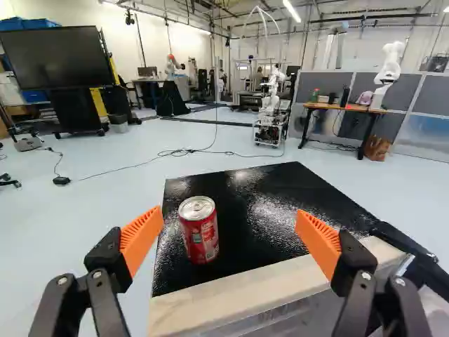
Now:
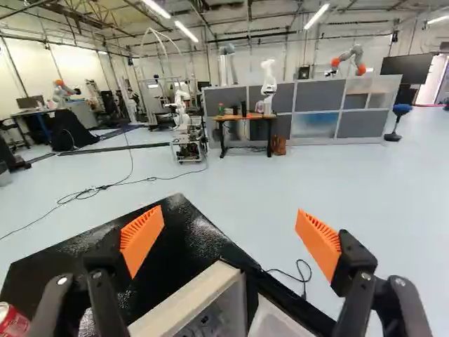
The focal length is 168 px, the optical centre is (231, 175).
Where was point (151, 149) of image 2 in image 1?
[232, 127]
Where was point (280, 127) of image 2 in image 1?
[386, 127]
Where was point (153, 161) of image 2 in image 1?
[232, 138]
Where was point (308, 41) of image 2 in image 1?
[444, 27]
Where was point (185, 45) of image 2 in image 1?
[285, 26]
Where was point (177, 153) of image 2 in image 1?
[256, 134]
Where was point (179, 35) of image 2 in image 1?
[281, 15]
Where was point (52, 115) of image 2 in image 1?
[160, 85]
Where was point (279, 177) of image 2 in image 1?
[370, 184]
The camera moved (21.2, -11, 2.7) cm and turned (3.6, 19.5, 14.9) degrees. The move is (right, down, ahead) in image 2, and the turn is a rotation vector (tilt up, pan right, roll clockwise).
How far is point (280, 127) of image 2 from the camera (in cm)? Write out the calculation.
Same point in image 1: (386, 127)
Lens distortion: small
With the camera's turn undone = (386, 127) rotated by (-3.6, -19.5, -14.9) degrees = (290, 122)
Shift in x = 290 - 280 = 10 px
Pixels from centre = 290 - 231 = 59 px
Depth = (focal length × move right - pixels from centre × move ahead) / shift = (168 × 21.2 - 59 × 2.7) / 10 = (3561.6 - 159.3) / 10 = 3402.3 / 10 = 340.2 cm
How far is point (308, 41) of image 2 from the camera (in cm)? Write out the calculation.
Same point in image 1: (444, 27)
Lens distortion: too large to triangulate
Depth ≈ 674.5 cm
